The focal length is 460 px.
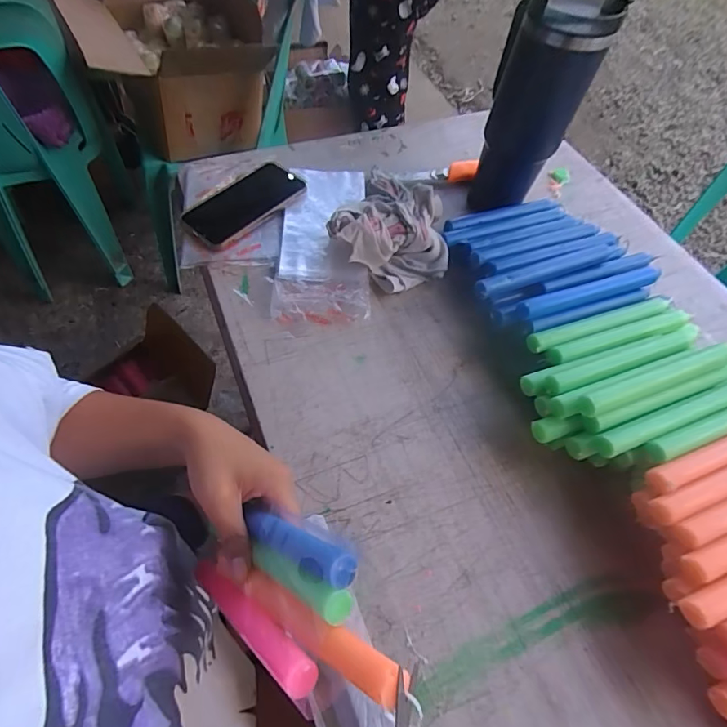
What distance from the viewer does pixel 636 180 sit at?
6.528 ft

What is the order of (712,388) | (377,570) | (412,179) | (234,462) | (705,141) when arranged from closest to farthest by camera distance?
(234,462), (377,570), (712,388), (412,179), (705,141)

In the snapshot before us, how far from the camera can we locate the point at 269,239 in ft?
1.806

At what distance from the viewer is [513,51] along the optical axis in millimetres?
505

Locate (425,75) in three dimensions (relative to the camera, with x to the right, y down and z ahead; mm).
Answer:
(294, -1453, 2358)

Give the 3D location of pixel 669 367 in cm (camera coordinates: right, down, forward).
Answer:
(26.0, 0.3, 42.9)

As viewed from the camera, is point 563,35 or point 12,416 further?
point 563,35

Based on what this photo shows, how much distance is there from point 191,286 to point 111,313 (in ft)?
0.816

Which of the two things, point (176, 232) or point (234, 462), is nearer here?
point (234, 462)

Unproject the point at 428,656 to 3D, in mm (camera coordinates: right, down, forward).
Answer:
(45, 214, 347)

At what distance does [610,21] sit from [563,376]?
0.333 meters

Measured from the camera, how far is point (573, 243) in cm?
54.7

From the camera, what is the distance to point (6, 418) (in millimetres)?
253

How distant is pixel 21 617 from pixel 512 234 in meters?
0.565

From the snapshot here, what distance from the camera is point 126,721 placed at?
0.773ft

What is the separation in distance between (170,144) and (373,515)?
1080mm

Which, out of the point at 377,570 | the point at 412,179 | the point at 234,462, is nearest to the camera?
the point at 234,462

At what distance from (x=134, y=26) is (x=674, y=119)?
7.572 ft

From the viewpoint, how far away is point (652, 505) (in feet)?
1.238

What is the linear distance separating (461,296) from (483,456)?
0.596 feet

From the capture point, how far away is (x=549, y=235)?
1.833ft

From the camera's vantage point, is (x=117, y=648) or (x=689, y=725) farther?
(x=689, y=725)

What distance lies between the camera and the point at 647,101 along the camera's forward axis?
7.590ft
